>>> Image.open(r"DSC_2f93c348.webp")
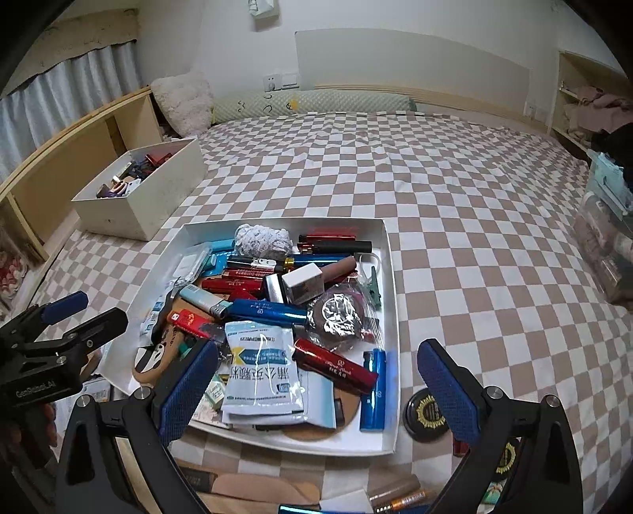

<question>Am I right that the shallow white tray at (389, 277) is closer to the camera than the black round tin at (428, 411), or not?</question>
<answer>no</answer>
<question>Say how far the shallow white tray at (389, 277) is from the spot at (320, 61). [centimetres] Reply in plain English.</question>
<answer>Roughly 107.9 centimeters in a straight line.</answer>
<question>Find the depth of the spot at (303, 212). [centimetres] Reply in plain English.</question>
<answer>It's about 40.8 centimeters away.</answer>
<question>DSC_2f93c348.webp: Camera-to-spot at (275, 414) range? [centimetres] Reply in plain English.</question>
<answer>Around 17.2 centimeters.</answer>
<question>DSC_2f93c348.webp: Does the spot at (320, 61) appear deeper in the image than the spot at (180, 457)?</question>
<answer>yes</answer>
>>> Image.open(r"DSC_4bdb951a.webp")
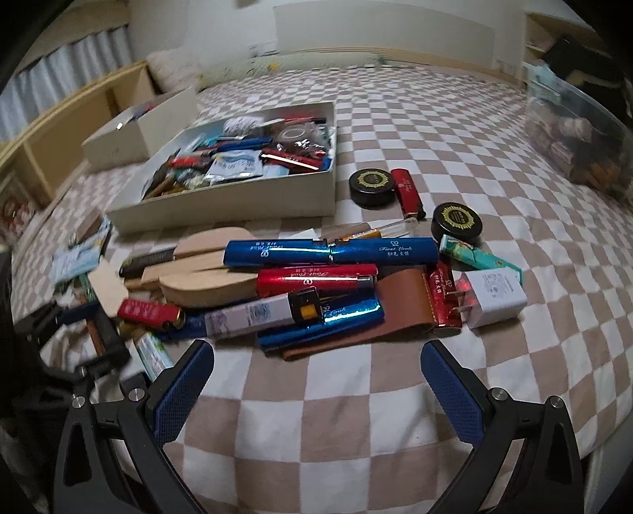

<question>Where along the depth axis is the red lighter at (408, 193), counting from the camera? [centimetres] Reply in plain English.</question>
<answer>The camera is 22.6 centimeters from the red lighter at (408, 193).</answer>
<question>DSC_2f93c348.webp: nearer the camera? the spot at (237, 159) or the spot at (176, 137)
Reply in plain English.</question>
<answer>Going with the spot at (237, 159).</answer>
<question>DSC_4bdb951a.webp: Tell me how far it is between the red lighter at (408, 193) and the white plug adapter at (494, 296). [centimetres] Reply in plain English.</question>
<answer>Just about 13.8 centimeters.</answer>
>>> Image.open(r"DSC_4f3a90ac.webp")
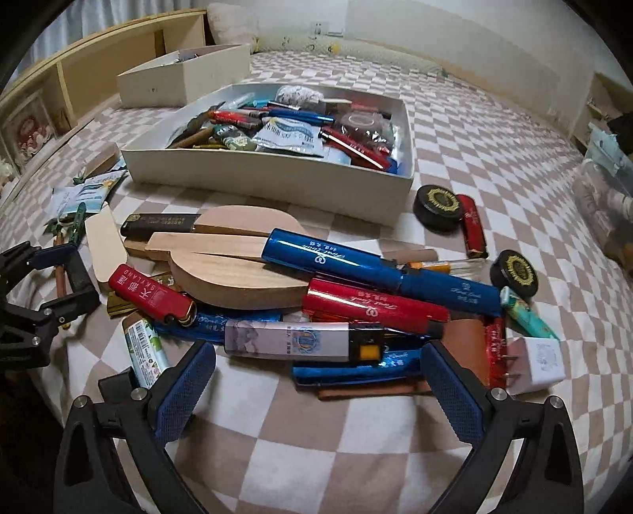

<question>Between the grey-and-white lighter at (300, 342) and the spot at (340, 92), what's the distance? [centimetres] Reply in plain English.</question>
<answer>Close to 39.0 centimeters.</answer>
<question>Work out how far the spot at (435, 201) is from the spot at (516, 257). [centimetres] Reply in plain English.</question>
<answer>That's roughly 9.0 centimeters.</answer>
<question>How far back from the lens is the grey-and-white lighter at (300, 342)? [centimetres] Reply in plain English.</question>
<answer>11.1 centimeters.</answer>
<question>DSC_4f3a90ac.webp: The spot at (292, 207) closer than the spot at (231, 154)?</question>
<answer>no</answer>
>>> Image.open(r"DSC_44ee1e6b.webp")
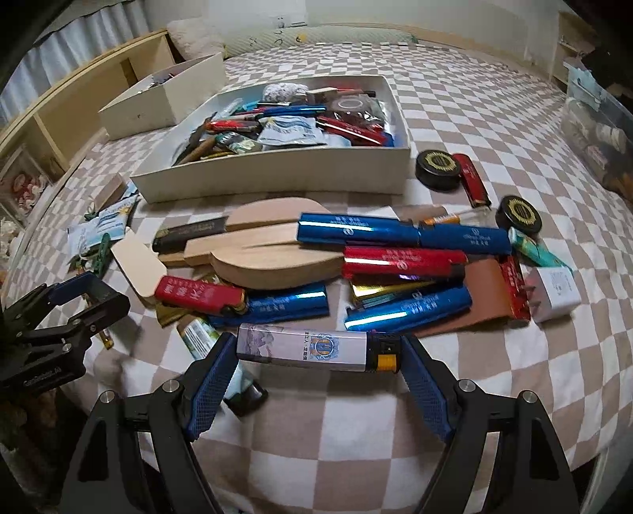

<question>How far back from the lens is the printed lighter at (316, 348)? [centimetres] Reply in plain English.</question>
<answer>It's about 10.8 centimeters away.</answer>
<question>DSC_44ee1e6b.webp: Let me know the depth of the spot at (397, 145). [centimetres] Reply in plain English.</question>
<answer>About 22.4 centimeters.</answer>
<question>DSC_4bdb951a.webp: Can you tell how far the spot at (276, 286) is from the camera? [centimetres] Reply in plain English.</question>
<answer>15.9 centimeters from the camera.</answer>
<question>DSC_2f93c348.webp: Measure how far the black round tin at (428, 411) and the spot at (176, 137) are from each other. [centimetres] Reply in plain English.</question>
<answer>It comes to 118.4 centimeters.</answer>
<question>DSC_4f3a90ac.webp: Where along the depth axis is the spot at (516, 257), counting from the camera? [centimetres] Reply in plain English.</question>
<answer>I'd say 16.2 centimeters.</answer>
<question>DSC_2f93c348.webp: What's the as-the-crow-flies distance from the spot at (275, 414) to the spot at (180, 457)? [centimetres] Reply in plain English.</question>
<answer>Looks like 13.0 centimeters.</answer>
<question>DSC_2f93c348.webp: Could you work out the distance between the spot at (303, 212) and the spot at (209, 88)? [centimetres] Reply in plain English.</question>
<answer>Roughly 105.2 centimeters.</answer>
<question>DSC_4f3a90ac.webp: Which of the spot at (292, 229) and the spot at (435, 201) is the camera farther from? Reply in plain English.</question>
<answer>Probably the spot at (435, 201).</answer>
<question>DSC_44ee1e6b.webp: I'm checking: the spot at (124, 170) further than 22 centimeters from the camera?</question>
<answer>yes</answer>
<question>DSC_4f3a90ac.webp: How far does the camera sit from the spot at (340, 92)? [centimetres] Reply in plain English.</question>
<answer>31.9 centimeters, roughly.</answer>
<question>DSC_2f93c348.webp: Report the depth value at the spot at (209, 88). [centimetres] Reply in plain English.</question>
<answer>About 85.8 centimeters from the camera.</answer>
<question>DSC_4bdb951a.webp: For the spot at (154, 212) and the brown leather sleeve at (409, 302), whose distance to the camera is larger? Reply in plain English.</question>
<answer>The spot at (154, 212), I'd say.</answer>
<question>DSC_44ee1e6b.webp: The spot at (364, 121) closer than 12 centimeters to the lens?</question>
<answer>no</answer>
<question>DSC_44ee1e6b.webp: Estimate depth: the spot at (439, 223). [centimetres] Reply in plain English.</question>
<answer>Depth: 15.7 centimeters.</answer>
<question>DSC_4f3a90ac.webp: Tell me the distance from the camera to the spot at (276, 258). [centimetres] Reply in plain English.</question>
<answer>Estimated at 13.9 centimeters.</answer>
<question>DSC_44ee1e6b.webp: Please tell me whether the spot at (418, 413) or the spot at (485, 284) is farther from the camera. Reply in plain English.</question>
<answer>The spot at (485, 284) is further away.</answer>
